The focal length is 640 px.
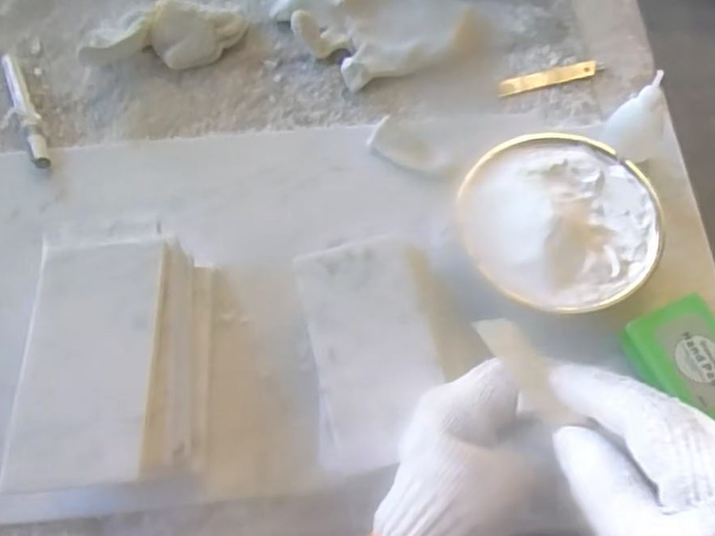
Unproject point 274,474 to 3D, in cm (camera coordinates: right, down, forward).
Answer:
(-5.6, 14.3, 44.7)

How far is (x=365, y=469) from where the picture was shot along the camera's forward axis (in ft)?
1.25

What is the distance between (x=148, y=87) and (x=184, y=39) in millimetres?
55

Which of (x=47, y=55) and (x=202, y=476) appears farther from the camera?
(x=47, y=55)

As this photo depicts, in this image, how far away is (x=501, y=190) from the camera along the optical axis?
46.1 cm

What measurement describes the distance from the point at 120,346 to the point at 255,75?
307mm

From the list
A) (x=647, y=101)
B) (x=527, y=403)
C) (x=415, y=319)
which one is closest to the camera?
(x=527, y=403)

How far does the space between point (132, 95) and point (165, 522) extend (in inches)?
14.70

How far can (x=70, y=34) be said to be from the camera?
0.65 metres

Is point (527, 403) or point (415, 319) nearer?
point (527, 403)

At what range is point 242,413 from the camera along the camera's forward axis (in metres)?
0.45

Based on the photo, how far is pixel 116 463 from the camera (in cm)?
36.9

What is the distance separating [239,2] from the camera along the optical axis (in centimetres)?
65.3

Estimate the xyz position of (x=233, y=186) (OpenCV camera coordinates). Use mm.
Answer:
(-99, -66, 543)

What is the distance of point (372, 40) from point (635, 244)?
0.31 m

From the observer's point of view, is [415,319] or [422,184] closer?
[415,319]

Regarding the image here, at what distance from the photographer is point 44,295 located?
419 millimetres

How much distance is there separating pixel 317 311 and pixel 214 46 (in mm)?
304

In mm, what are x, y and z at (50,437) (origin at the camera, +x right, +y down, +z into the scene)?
(-169, 95, 376)

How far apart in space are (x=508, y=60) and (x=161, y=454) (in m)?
0.44

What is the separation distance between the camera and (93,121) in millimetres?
599

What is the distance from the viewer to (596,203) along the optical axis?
1.544 feet

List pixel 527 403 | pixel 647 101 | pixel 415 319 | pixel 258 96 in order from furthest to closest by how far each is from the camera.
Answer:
1. pixel 258 96
2. pixel 647 101
3. pixel 415 319
4. pixel 527 403
